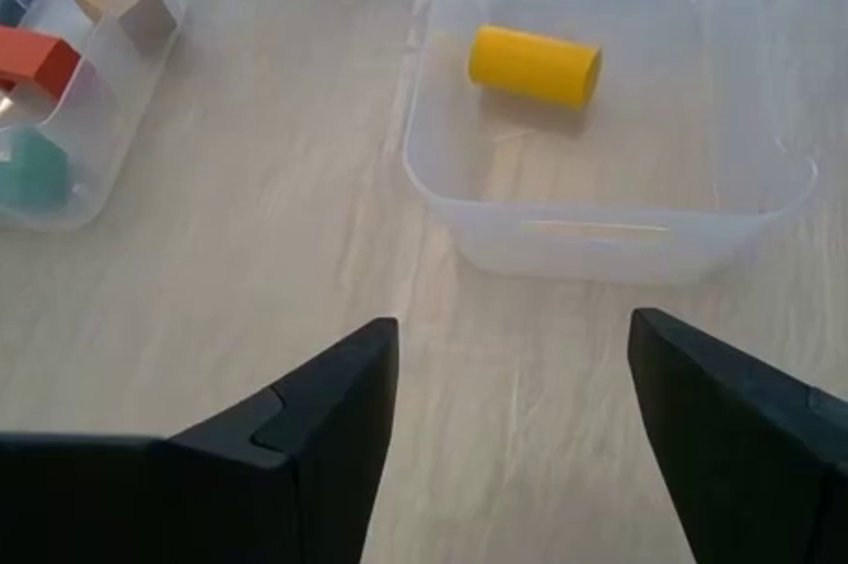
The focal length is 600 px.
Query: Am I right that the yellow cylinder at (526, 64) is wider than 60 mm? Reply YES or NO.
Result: NO
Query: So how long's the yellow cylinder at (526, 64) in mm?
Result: 63 mm.
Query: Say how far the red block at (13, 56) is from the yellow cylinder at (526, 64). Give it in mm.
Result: It's about 291 mm.
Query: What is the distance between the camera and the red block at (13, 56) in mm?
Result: About 342 mm from the camera.
